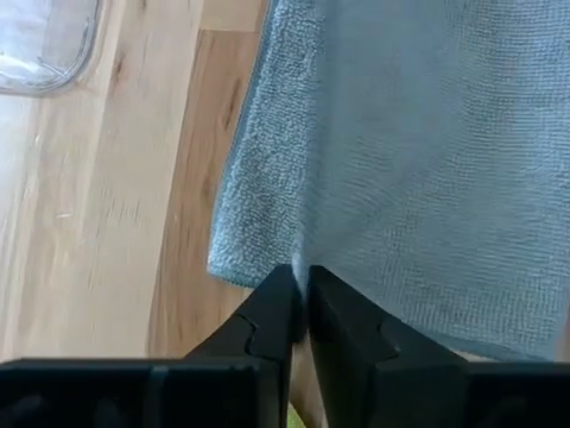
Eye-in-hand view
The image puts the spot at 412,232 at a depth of 16.0 centimetres.
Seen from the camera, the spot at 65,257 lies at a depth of 19.1 centimetres.
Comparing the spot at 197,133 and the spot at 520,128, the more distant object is the spot at 197,133.
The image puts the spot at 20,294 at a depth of 19.2 centimetres.
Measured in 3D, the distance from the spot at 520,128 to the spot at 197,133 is 14.6 centimetres.
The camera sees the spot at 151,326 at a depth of 18.3 centimetres.
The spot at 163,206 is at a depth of 18.9 centimetres.
